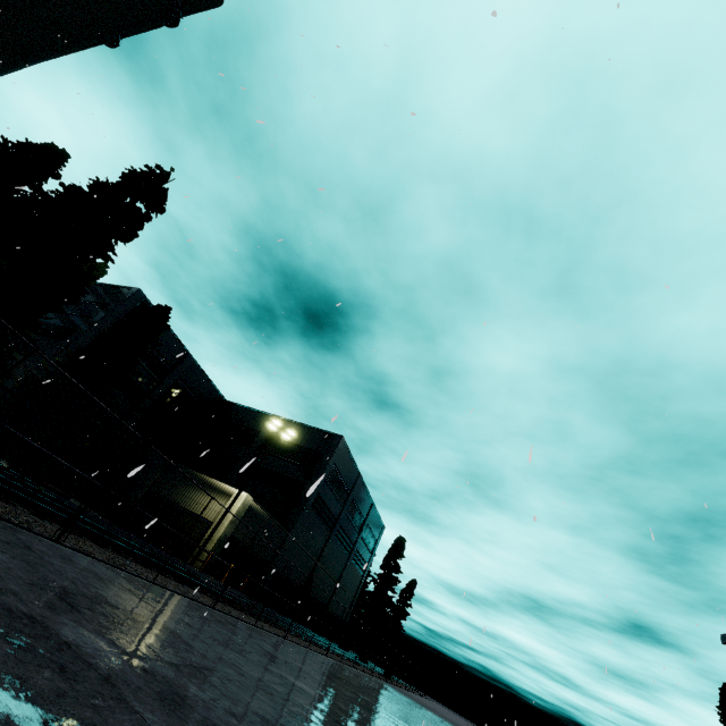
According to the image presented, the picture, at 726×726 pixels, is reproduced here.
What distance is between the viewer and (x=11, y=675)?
1795mm

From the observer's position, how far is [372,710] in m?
7.79

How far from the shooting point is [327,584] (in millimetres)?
39344

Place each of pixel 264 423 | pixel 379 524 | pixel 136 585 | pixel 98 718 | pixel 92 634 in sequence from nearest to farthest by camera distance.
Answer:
1. pixel 98 718
2. pixel 92 634
3. pixel 136 585
4. pixel 264 423
5. pixel 379 524

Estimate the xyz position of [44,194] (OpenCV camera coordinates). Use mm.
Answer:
(-13237, -7008, 15102)

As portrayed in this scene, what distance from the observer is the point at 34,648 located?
2178 millimetres

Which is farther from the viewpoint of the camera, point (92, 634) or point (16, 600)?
point (92, 634)

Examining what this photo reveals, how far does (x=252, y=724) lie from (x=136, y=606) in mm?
2648

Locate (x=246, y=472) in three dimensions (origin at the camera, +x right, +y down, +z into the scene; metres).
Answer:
(-11.41, 10.74, 35.62)

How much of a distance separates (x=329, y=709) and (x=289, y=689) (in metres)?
0.75

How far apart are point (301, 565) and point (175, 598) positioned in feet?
97.7

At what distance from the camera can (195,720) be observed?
2.47 metres

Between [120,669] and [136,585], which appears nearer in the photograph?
[120,669]

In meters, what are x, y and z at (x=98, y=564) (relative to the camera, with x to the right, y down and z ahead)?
(-4.40, 3.35, 6.04)

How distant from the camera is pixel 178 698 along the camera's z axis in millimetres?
2670

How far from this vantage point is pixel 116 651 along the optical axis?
9.35 ft

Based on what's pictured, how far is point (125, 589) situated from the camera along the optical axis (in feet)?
17.5

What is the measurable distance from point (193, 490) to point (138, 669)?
26.4 meters

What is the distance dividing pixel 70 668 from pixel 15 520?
5.45 m

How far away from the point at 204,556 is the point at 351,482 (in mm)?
19801

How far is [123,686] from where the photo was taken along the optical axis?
7.70ft

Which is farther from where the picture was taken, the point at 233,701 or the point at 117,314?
the point at 117,314

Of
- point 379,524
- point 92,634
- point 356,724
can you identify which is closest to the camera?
point 92,634
